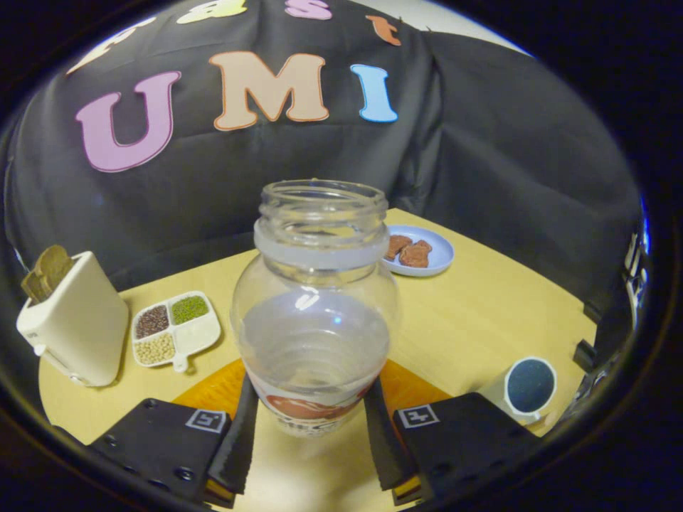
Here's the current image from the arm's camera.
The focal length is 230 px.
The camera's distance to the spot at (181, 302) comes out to 31.1 cm.
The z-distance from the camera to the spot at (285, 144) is 55.1 cm.
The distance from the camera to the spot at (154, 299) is 32.8 cm.
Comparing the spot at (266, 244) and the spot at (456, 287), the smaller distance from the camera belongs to the spot at (266, 244).
